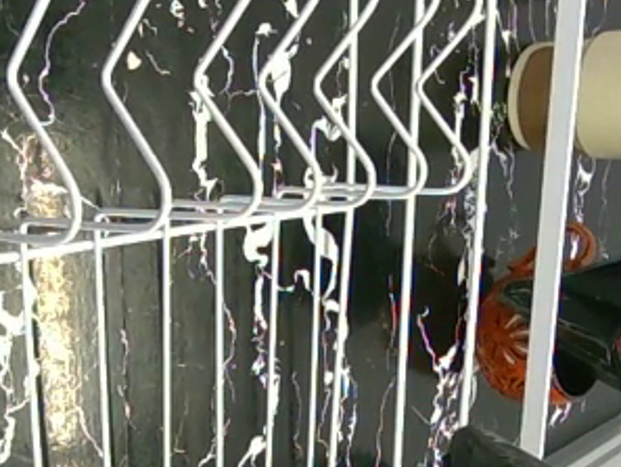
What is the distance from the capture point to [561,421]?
0.646m

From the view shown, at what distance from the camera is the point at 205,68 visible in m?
0.336

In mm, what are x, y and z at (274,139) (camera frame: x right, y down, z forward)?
(-17, -42, 375)

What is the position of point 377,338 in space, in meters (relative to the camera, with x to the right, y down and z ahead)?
(0.036, 0.058, 0.451)

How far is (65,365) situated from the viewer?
0.304 meters

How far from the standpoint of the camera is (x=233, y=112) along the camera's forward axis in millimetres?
355

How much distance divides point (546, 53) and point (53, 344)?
14.21 inches

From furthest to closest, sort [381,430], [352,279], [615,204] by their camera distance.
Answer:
[615,204]
[381,430]
[352,279]

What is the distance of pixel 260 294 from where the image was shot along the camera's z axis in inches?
14.91

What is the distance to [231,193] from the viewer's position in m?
0.358

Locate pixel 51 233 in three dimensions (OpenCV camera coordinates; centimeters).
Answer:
(-9.4, 0.0, 28.8)

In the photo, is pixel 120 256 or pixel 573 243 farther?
pixel 573 243

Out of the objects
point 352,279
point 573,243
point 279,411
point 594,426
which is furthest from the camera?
point 594,426

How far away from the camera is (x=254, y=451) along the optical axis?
387 millimetres

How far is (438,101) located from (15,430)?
28.9cm

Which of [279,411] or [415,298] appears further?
[415,298]

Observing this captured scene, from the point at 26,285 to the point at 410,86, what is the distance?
9.53 inches

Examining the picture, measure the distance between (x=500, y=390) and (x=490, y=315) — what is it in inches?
1.97

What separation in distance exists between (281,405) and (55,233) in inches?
6.27

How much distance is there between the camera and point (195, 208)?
0.337 metres

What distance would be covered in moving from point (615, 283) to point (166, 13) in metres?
0.278

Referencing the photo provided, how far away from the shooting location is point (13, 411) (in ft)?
0.948

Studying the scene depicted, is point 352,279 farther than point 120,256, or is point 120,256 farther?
point 352,279
